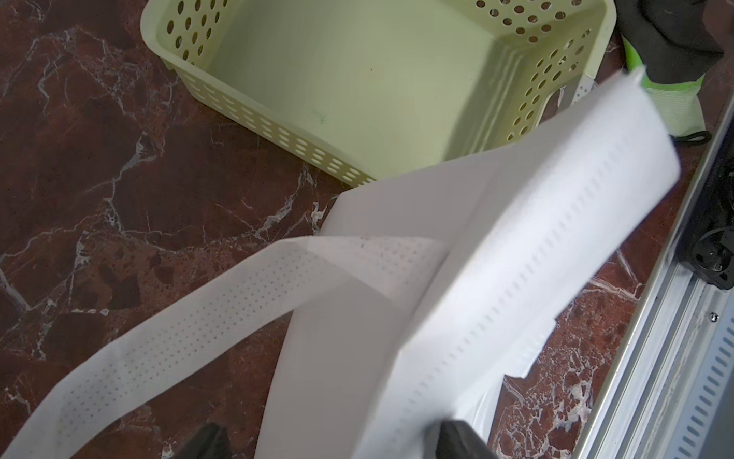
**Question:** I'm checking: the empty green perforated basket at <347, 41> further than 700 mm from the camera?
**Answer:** No

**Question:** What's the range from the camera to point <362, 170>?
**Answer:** About 243 mm

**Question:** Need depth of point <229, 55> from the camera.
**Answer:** About 296 mm

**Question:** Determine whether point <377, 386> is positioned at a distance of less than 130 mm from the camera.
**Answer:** Yes

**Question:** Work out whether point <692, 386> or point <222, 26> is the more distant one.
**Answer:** Point <692, 386>

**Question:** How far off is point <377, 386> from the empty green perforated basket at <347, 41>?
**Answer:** About 316 mm

